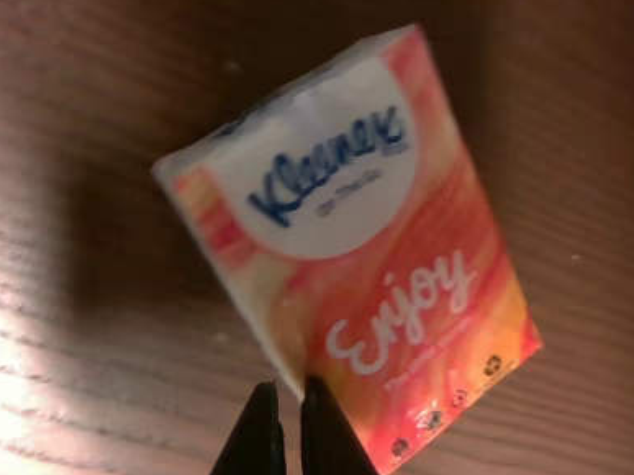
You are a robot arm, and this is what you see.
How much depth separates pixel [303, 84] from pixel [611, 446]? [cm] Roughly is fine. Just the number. 8
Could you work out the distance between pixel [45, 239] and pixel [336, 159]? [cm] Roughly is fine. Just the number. 6
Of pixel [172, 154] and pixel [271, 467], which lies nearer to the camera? pixel [271, 467]
